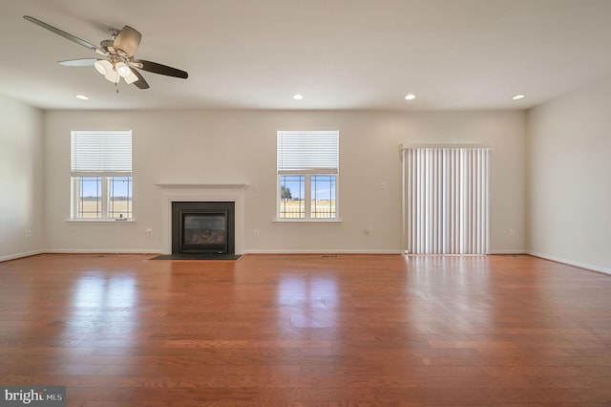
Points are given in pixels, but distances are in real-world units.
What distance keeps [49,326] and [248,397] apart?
192cm

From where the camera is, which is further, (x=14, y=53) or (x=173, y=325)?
(x=14, y=53)

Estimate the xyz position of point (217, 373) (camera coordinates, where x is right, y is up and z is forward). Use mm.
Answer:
(-513, -985, 1498)

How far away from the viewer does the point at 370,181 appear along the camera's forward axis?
5086 millimetres

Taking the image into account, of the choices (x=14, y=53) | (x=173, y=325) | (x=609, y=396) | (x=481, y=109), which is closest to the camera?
(x=609, y=396)

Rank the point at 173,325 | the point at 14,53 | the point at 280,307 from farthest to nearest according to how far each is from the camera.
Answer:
1. the point at 14,53
2. the point at 280,307
3. the point at 173,325

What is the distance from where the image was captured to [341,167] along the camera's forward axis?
200 inches

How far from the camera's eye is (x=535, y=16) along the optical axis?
247 cm

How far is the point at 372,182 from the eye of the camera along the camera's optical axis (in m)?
5.09

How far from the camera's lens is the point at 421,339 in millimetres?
1870

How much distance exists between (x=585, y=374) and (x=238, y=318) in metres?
2.32

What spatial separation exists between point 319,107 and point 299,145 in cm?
81

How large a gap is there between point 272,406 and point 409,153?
4.76 metres

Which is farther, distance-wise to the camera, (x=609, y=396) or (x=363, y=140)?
(x=363, y=140)

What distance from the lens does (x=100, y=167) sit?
5.12m

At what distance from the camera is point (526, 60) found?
3.25 meters

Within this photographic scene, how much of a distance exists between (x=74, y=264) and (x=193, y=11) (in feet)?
14.0

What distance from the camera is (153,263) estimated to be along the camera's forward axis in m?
4.30

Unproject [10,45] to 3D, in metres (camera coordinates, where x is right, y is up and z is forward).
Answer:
(-3.36, 1.79, 2.93)

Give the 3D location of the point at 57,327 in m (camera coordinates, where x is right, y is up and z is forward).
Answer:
(-1.98, -0.99, 2.05)

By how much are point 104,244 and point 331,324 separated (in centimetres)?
512

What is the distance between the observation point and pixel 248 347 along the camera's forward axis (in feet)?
5.79

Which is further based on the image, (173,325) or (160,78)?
(160,78)
